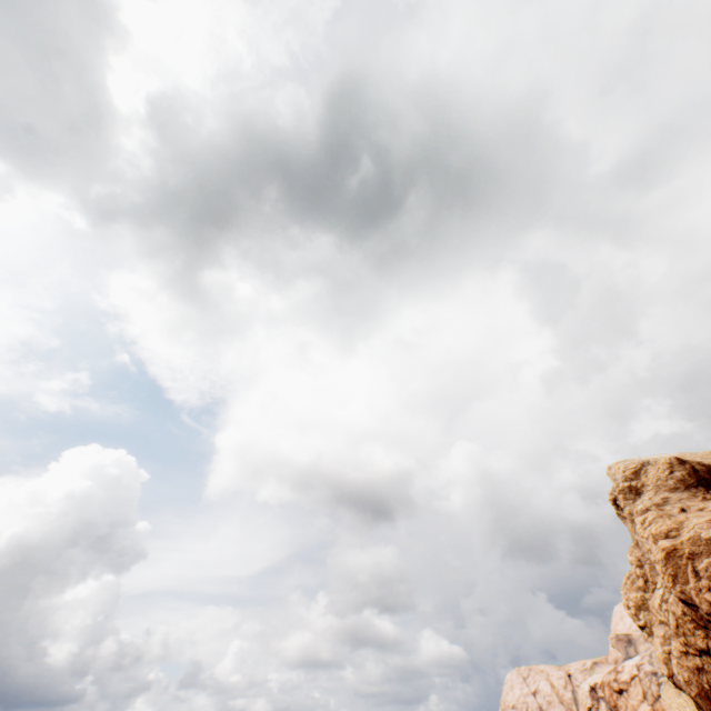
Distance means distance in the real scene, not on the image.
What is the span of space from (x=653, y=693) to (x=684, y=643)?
261ft

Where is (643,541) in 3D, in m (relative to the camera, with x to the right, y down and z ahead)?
(25.20, 16.27, 31.08)

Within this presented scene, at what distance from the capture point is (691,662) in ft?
78.3

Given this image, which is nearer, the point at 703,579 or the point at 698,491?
the point at 703,579

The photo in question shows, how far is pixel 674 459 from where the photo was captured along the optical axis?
35.3 metres

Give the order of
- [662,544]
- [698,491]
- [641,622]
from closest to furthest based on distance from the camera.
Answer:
[662,544]
[641,622]
[698,491]

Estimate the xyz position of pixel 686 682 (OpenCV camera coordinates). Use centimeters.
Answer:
(2237, 2215, 2406)

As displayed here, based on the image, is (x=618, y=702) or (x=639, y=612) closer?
(x=639, y=612)

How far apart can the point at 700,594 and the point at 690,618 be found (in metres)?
2.30

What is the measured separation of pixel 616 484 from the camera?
38.8 m

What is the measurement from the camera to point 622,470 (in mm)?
38906

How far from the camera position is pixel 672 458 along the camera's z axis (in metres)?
35.5

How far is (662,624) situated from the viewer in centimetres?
2683

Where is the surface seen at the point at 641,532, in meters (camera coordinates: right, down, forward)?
(25.44, 15.76, 31.61)

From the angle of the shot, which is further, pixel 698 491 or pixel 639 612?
pixel 698 491

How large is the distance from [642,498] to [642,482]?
1859mm

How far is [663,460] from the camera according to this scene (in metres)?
36.2

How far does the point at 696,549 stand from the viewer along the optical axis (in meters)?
24.5

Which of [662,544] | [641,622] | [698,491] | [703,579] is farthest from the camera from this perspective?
[698,491]

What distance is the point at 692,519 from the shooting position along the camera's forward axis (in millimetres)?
28531

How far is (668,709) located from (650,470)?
60988mm

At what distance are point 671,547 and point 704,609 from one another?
143 inches

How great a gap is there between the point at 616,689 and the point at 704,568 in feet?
290
